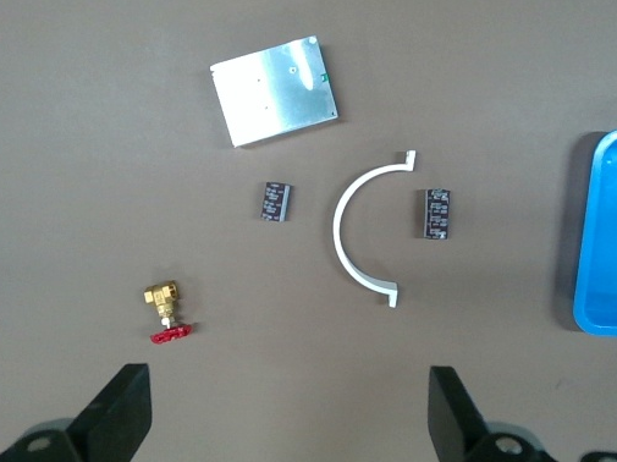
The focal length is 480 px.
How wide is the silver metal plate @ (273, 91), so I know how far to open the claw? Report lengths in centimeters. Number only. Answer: 13.0
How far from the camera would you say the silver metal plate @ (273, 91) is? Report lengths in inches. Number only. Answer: 22.1
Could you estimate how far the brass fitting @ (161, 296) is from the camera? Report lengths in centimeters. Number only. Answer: 60.6
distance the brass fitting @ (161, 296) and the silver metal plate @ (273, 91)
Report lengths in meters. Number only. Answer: 0.295
